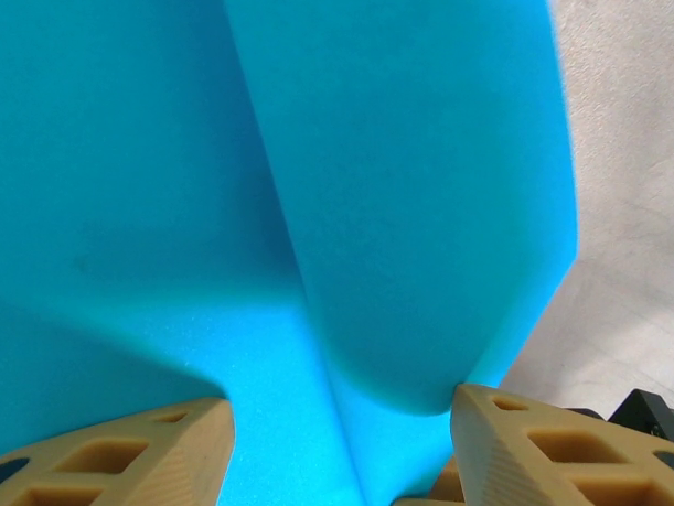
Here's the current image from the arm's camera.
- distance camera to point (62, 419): 2.8 inches
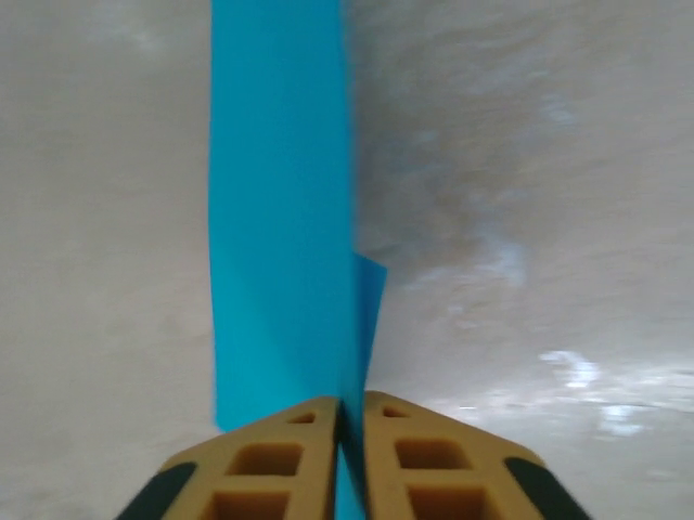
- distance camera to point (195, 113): 5.9 inches
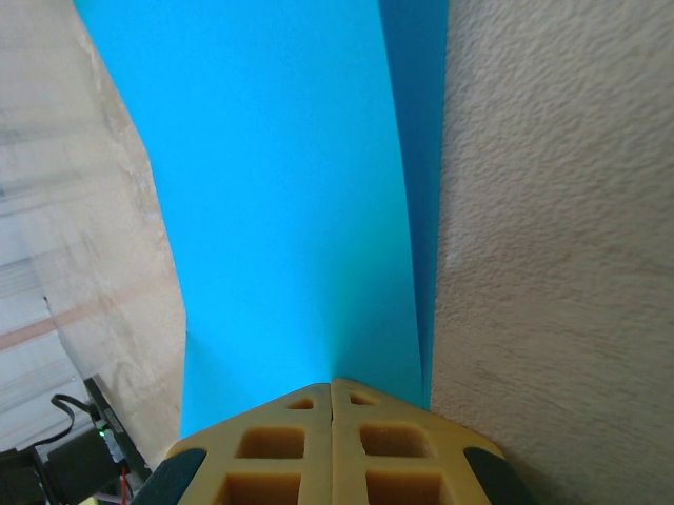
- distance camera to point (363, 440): 2.8 inches
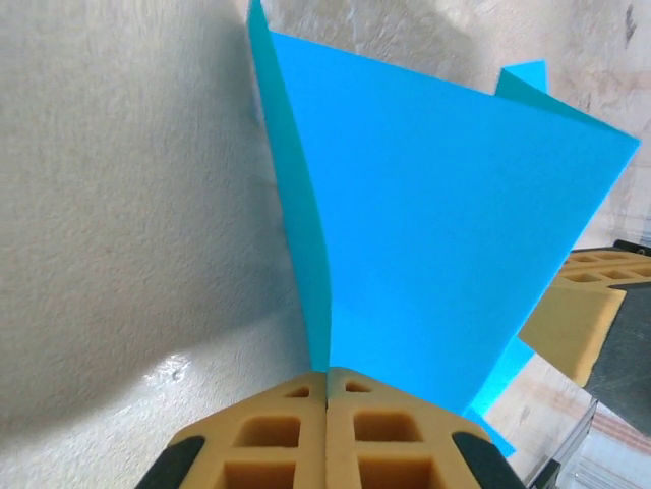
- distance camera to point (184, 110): 3.3 inches
